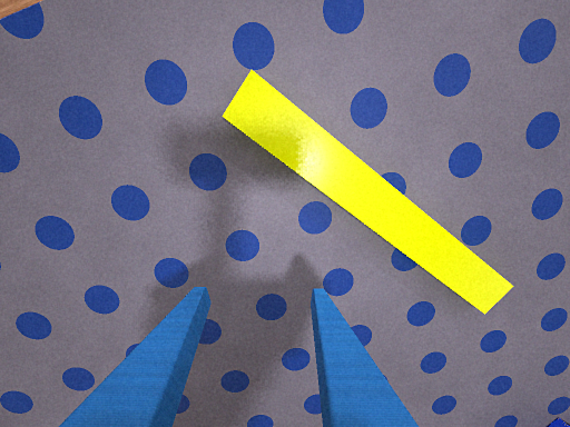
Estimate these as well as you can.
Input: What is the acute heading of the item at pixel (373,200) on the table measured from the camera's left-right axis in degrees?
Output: 36
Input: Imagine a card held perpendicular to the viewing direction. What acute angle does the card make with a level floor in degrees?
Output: 14
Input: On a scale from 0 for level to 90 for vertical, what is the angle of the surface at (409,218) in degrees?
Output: 0
